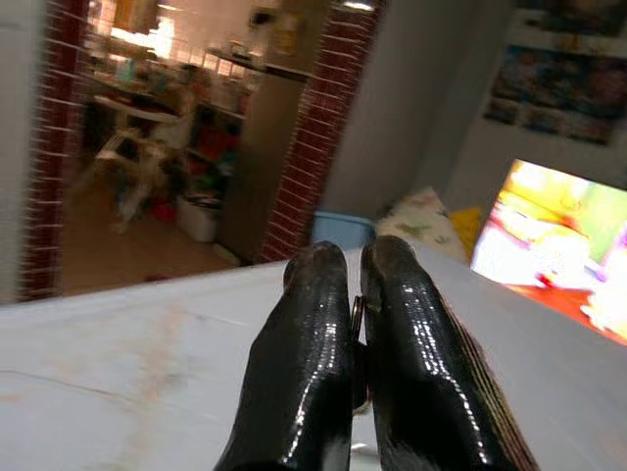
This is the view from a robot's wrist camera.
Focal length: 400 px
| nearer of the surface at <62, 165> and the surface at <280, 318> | The surface at <280, 318>. |
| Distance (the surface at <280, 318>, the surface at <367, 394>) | 26 millimetres. |
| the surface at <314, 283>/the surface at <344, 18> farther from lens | The surface at <344, 18>. |
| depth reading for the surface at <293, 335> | 64 millimetres. |
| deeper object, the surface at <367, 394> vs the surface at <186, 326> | The surface at <186, 326>. |
